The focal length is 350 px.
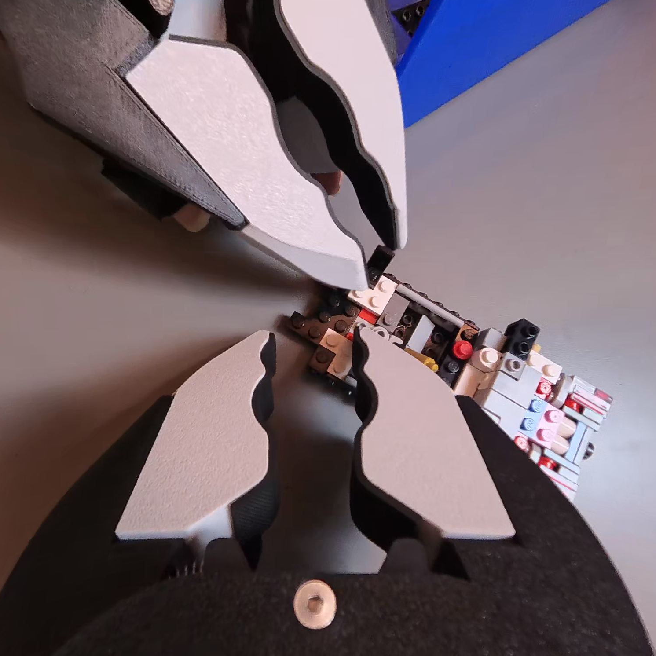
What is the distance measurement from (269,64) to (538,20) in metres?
0.145

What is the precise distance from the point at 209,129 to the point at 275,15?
3.2 centimetres

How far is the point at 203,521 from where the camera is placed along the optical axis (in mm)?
60

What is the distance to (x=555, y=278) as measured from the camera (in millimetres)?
178

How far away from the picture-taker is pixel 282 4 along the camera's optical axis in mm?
94

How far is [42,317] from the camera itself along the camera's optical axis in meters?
0.143

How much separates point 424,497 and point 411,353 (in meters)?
0.083

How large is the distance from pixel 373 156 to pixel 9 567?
193 mm

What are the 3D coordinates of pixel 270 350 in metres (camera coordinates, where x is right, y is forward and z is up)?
(-0.020, 0.117, -0.008)

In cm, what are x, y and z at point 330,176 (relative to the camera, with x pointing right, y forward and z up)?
(0.0, 16.3, 6.5)

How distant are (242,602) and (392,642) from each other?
0.068 ft

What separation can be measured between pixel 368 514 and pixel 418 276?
0.397 feet

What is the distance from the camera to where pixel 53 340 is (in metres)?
0.141

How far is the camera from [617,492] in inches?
6.09

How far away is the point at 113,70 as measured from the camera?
0.080m

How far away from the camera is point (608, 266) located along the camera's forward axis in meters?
0.183

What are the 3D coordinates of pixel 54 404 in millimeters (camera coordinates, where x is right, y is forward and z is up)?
(-110, 135, -31)

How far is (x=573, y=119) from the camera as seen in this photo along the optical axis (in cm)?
20.2
